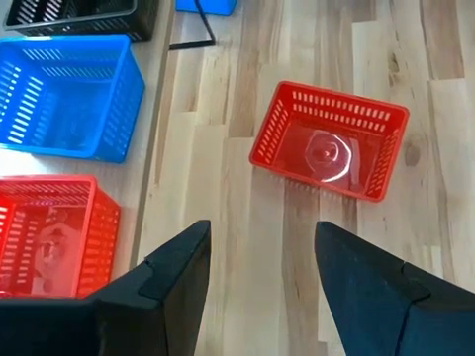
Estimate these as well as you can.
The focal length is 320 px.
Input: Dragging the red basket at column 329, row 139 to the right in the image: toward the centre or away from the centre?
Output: away from the centre
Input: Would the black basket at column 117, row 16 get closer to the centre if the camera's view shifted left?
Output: yes
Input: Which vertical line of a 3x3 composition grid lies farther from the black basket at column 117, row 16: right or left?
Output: right
